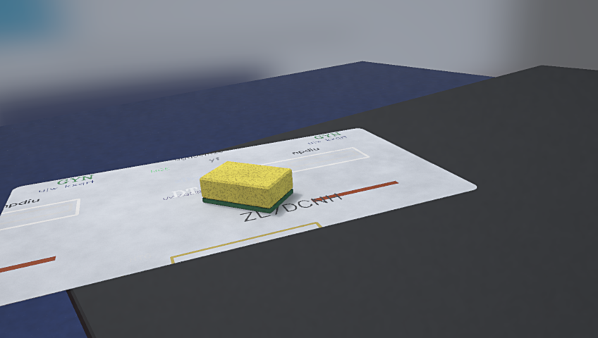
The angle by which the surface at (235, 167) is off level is 0 deg.
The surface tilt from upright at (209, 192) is 0 deg.
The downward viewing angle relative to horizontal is 21 deg.
